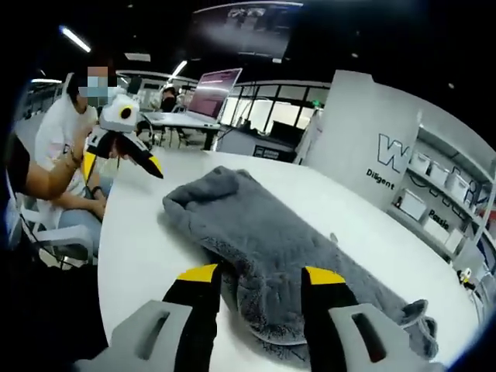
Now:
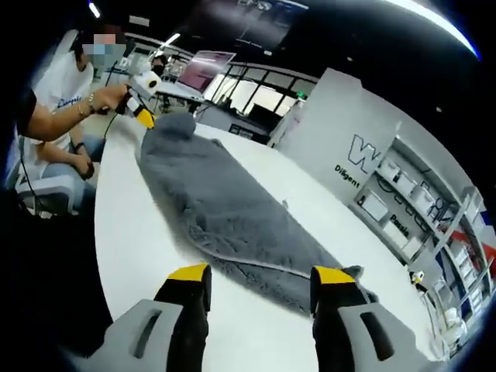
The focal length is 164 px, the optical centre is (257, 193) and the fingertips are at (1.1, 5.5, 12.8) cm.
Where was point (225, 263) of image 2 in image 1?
[275, 350]
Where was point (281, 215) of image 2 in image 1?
[333, 256]
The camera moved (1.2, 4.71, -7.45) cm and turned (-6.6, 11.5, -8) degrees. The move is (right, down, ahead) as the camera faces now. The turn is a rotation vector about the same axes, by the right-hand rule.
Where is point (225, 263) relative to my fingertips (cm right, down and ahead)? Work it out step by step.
In image 1: (275, 350)
Lens distortion: too large to triangulate
Depth by eye ≈ 18.9 cm
Right of the camera ≈ -4.0 cm
Down from the camera ≈ 8.9 cm
Offset = (right, down, depth) - fingertips = (-4.0, 8.9, 18.9) - (1.1, 5.5, 12.8) = (-5.1, 3.4, 6.1) cm
Is that point where the fingertips would close? no
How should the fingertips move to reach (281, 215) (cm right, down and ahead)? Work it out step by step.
In image 1: (333, 256)
Lens distortion: too large to triangulate
Depth by eye ≈ 37.5 cm
Right of the camera ≈ 5.6 cm
Down from the camera ≈ 5.3 cm
Offset = (right, down, depth) - fingertips = (5.6, 5.3, 37.5) - (1.1, 5.5, 12.8) = (4.5, -0.2, 24.7) cm
Is that point where the fingertips would close? no
